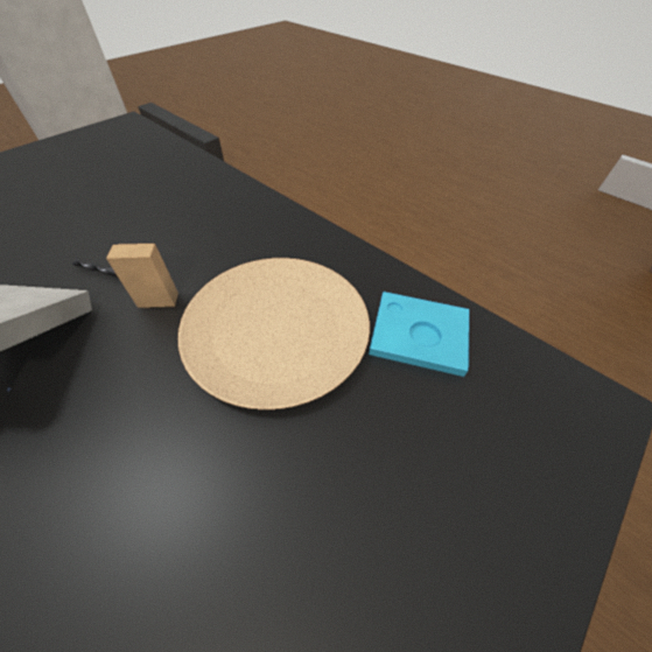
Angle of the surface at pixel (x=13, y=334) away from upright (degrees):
0 degrees
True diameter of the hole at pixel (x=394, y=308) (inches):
0.8 inches
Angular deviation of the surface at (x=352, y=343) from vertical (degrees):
68 degrees
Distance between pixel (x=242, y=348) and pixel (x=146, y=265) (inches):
5.4 inches
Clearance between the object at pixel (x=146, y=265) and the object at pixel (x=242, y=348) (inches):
1.1 inches
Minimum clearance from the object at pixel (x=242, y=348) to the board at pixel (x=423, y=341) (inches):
0.3 inches
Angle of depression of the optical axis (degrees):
52 degrees
